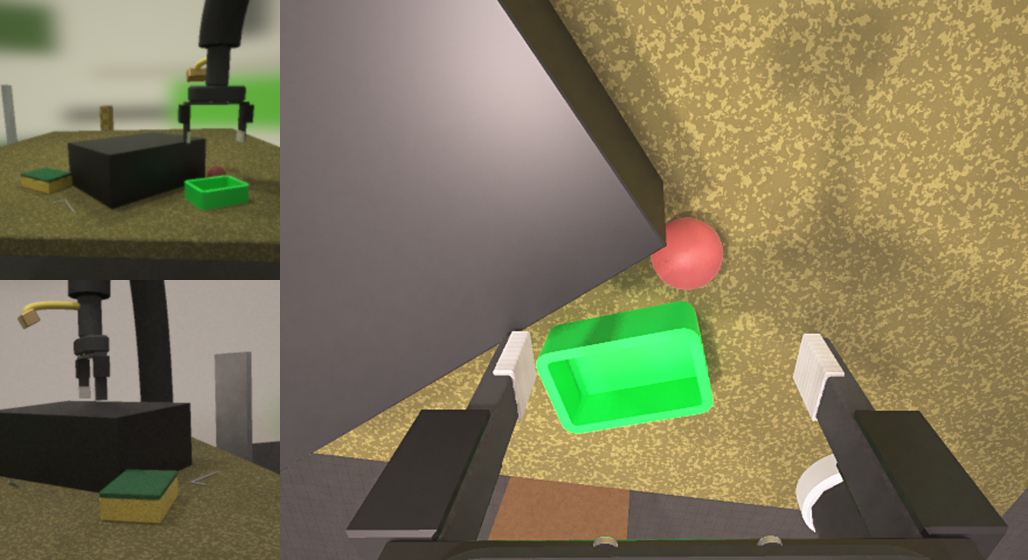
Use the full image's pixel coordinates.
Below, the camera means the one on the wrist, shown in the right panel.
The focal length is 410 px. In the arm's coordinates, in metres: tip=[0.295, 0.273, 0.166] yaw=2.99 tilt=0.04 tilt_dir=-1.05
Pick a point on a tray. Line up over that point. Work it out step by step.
Tray: pixel (627, 372)
Going straight down, the gripper lands at: (663, 280)
Offset right in the image ≈ -0.022 m
Offset up in the image ≈ -0.086 m
Image right, in the arm's axes = (cos(yaw), sin(yaw)) = (cos(2.99), sin(2.99)) = (-0.989, 0.151)
Image up, in the arm's axes = (-sin(yaw), cos(yaw)) = (-0.151, -0.989)
Move = offset right × image right + offset up × image up = -0.022 × (-0.989, 0.151) + (-0.086) × (-0.151, -0.989) = (0.035, 0.082) m
Goal = tip + move = (0.295, 0.273) + (0.035, 0.082) = (0.330, 0.355) m
Distance to move = √(0.035² + 0.082²) = 0.089 m
Lined up to begin with (within 0.02 m)? 0.089 ≥ 0.02, so no
